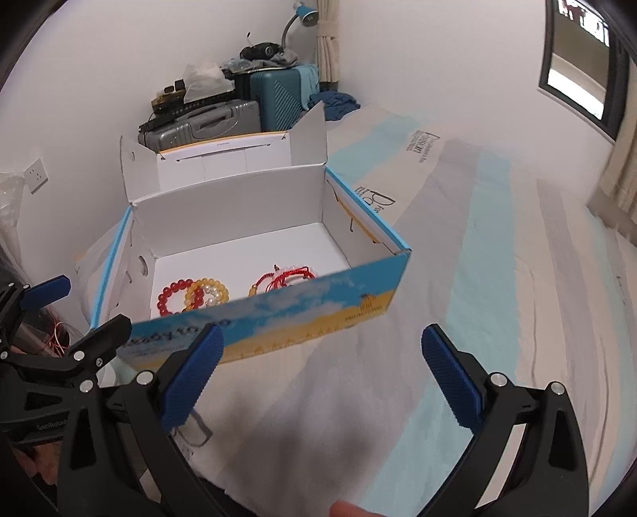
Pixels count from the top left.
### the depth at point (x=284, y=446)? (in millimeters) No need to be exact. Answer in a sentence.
The range from the camera to point (x=284, y=446) is 200 millimetres.

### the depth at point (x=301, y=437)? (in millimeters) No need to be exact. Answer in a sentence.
The range from the camera to point (x=301, y=437) is 210 millimetres.

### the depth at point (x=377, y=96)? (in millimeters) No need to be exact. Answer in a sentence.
The range from the camera to point (x=377, y=96) is 1004 millimetres.

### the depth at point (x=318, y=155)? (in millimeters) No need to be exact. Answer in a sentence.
The range from the camera to point (x=318, y=155) is 419 millimetres.

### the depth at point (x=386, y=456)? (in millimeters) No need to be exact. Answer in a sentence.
The range from the camera to point (x=386, y=456) is 198 millimetres.

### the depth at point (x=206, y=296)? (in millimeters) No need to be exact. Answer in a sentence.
The range from the camera to point (x=206, y=296) is 325 millimetres.

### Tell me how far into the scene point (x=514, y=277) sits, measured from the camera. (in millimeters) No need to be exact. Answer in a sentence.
The range from the camera to point (x=514, y=277) is 405 millimetres.

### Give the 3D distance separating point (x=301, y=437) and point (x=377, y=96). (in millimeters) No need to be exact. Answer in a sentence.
The Euclidean distance from point (x=301, y=437) to point (x=377, y=96) measures 1309 millimetres.

